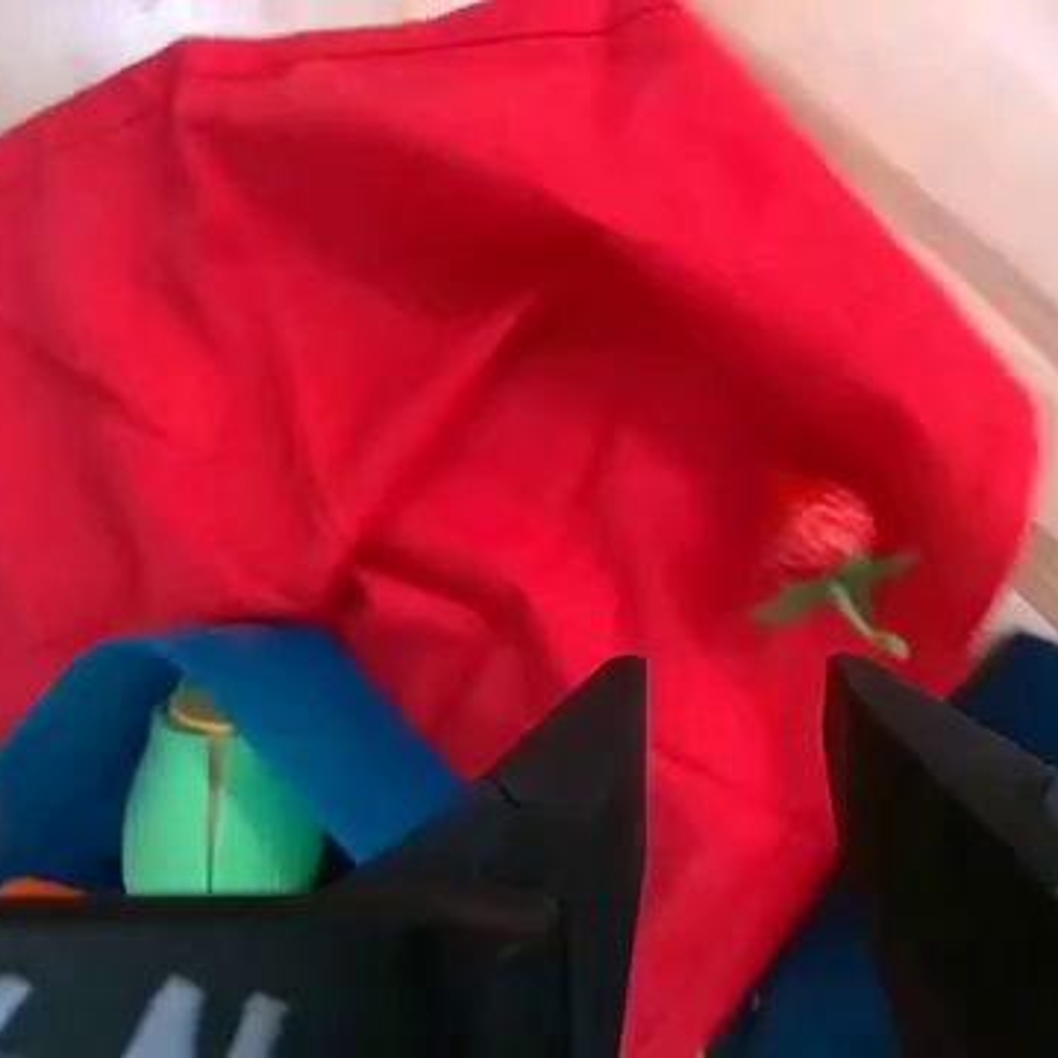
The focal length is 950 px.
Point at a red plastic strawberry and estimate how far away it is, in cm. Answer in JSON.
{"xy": [830, 568], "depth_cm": 21.1}
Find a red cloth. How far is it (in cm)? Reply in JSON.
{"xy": [360, 336], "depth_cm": 24.5}
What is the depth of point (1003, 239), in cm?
21.9
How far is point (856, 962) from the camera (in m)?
0.24
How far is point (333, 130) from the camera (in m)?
0.23
